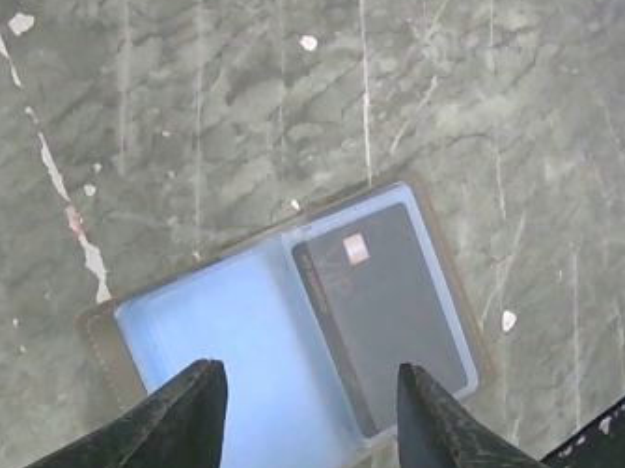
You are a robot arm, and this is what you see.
distance to point (x=530, y=250) minus distance to point (x=351, y=280): 6.6 cm
depth to point (x=357, y=360): 29.6 cm
farther one between point (x=538, y=94) and point (x=282, y=362): point (x=538, y=94)
point (x=392, y=62) vs point (x=8, y=245) nearer camera: point (x=8, y=245)
distance from point (x=8, y=245) to point (x=392, y=62): 18.0 cm
